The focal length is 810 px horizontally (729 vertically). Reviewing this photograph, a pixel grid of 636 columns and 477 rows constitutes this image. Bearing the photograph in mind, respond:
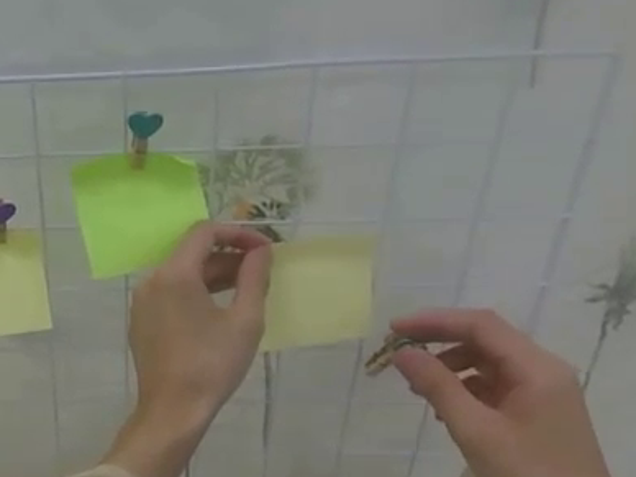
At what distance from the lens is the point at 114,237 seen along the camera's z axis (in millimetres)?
466

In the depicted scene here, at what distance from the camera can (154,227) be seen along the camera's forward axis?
474mm

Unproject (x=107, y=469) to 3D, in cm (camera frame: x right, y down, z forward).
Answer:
(-9.6, 12.3, 37.6)

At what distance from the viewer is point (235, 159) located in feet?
1.794

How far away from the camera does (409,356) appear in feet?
1.543

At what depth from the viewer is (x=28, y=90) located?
478 mm

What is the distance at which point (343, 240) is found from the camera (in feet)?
1.691

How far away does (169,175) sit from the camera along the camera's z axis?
1.551ft

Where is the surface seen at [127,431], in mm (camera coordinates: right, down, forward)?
(-94, 111, 411)

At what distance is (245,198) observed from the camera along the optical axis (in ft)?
1.827

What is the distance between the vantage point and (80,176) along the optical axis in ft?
1.471
